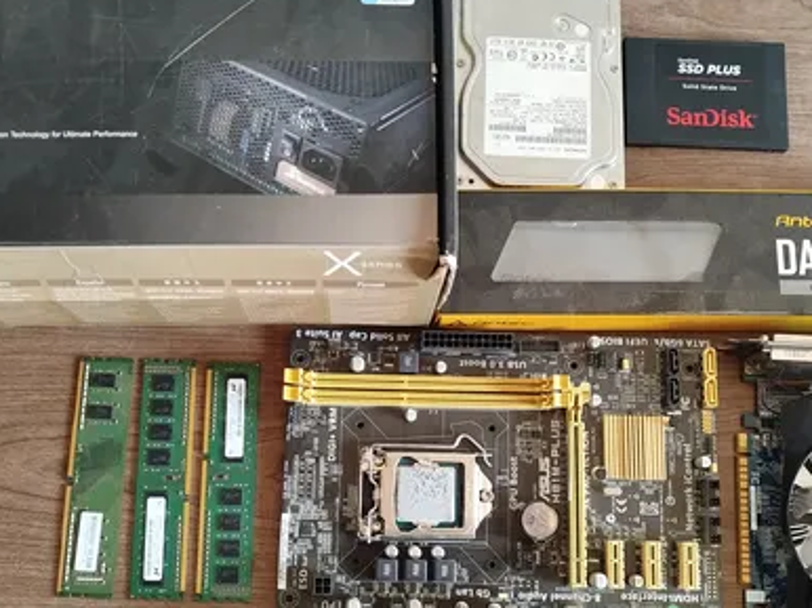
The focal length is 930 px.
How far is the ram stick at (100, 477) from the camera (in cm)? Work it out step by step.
Opposite edges: (106, 357), (84, 597)
Physical span ≈ 13.6 cm
Span in pixels = √((106 − 84)² + (597 − 357)²) = 241 px
Depth = focal length × physical span / span in pixels = 930 × 13.6 / 241 = 52.5 cm
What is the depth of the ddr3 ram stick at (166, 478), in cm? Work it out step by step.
Opposite edges: (169, 359), (156, 599)
Physical span ≈ 13.6 cm
Span in pixels = √((169 − 156)² + (599 − 359)²) = 240 px
Depth = focal length × physical span / span in pixels = 930 × 13.6 / 240 = 52.7 cm
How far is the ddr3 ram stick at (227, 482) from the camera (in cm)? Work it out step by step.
Opposite edges: (233, 363), (222, 601)
Physical span ≈ 13.5 cm
Span in pixels = √((233 − 222)² + (601 − 363)²) = 238 px
Depth = focal length × physical span / span in pixels = 930 × 13.5 / 238 = 52.8 cm
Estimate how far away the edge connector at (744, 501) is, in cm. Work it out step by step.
Opposite edges: (741, 430), (744, 592)
Physical span ≈ 9.1 cm
Span in pixels = √((744 − 741)² + (592 − 430)²) = 162 px
Depth = focal length × physical span / span in pixels = 930 × 9.1 / 162 = 52.2 cm
